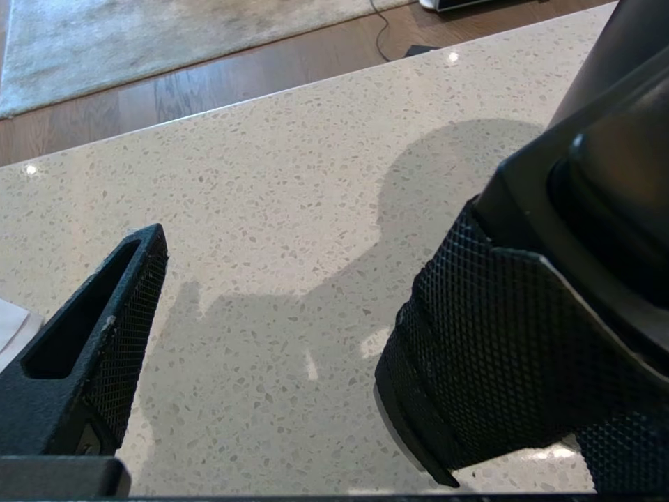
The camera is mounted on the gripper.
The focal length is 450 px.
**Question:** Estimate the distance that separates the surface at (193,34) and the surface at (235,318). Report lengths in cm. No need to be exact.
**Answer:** 166cm.

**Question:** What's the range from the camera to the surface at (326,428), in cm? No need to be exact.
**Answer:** 22cm.

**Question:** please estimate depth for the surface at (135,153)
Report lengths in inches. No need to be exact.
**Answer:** 12in.

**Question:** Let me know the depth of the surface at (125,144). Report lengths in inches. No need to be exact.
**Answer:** 12in.

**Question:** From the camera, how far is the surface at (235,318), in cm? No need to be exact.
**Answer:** 25cm.

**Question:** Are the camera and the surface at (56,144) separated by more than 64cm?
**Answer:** Yes.

